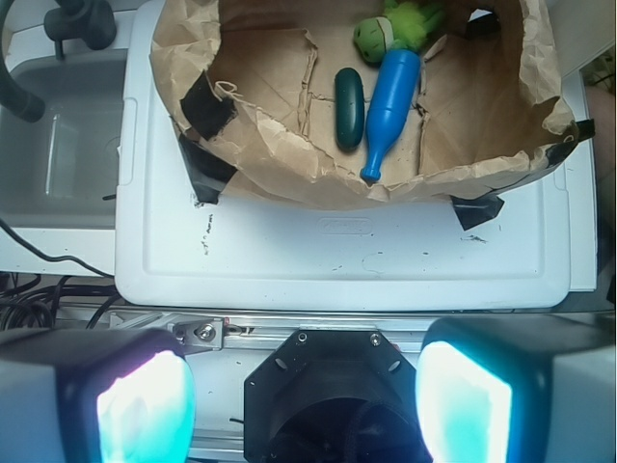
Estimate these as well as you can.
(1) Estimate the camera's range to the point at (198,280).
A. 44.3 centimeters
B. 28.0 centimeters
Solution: B
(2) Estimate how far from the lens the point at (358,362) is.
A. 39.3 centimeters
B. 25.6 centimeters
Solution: B
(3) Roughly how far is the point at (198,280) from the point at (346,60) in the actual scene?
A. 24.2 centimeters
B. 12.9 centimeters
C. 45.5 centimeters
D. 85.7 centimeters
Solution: A
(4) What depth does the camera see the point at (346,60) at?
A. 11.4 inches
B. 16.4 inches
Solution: A
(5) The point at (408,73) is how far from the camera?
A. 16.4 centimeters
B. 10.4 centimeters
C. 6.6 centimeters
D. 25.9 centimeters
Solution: D
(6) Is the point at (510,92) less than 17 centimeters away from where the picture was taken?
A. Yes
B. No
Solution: B
